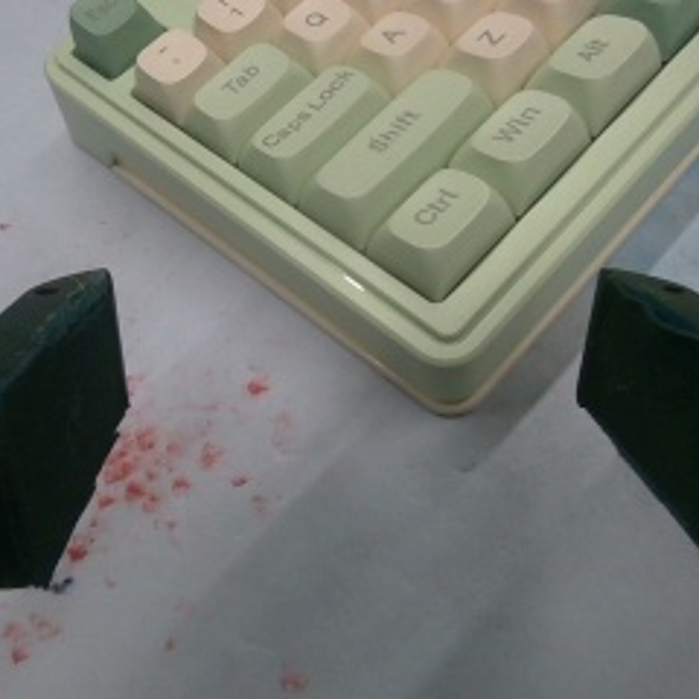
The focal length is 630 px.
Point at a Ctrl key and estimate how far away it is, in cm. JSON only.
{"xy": [449, 222], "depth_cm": 11.1}
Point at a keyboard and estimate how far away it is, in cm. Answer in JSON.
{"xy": [417, 152], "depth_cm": 12.0}
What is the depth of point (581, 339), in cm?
12.6
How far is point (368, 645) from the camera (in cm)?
11.0
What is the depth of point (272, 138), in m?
0.129
